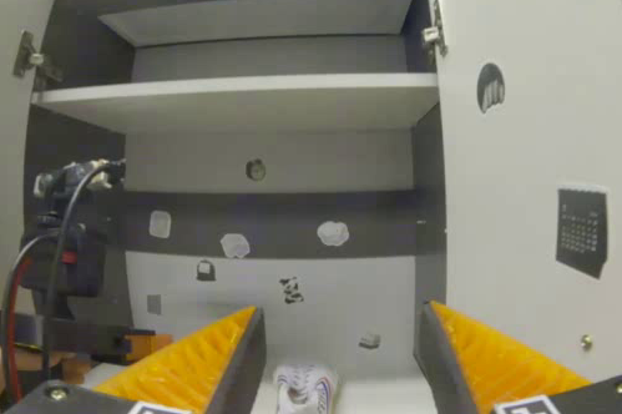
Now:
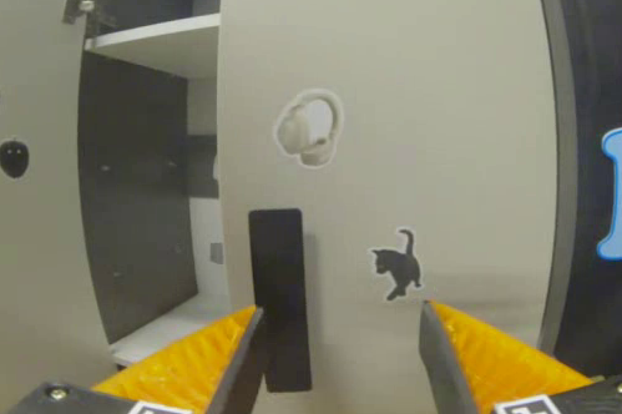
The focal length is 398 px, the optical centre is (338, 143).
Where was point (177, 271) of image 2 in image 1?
[115, 322]
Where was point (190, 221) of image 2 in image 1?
[126, 274]
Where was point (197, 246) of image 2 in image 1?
[134, 298]
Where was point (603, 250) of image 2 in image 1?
hidden
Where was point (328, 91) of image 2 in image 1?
moved
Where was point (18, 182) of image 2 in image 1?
out of view
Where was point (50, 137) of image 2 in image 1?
out of view
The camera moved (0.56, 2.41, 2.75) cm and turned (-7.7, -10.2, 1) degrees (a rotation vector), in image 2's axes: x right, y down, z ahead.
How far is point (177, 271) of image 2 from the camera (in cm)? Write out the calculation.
In image 1: (115, 322)
Lens distortion: too large to triangulate
Estimated depth ≈ 59.0 cm
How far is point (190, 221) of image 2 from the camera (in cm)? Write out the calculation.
In image 1: (126, 274)
Lens distortion: too large to triangulate
Estimated depth ≈ 65.3 cm
